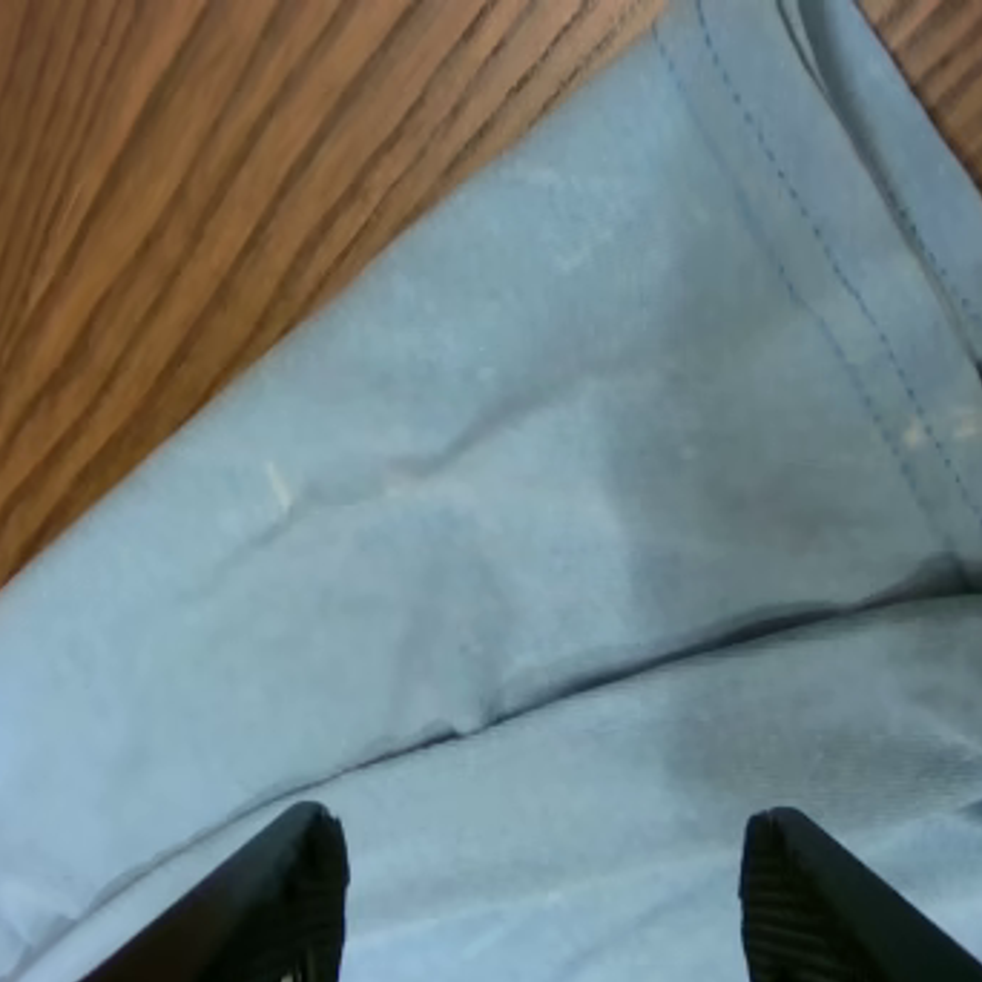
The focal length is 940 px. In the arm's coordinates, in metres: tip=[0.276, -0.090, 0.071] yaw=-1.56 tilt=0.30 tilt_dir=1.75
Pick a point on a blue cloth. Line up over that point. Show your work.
Blue cloth: pixel (684, 526)
Spot straight below the gripper: (678, 513)
Gap right in the picture ~ 0.002 m
Gap up in the picture ~ -0.002 m
Picture right, in the arm's axes = (cos(yaw), sin(yaw)) = (cos(-1.56), sin(-1.56)) = (0.011, -1.000)
Picture up, in the arm's axes = (-sin(yaw), cos(yaw)) = (1.000, 0.011)
Move = gap right * picture right + gap up * picture up = 0.002 * (0.011, -1.000) + (-0.002) * (1.000, 0.011) = (-0.002, -0.002) m
New position = tip + move = (0.276, -0.090) + (-0.002, -0.002) = (0.274, -0.092) m
Distance to move = sqrt((-0.002)**2 + (-0.002)**2) = 0.003 m
Lined up before the move (within 0.02 m)? 0.003 < 0.02, so yes
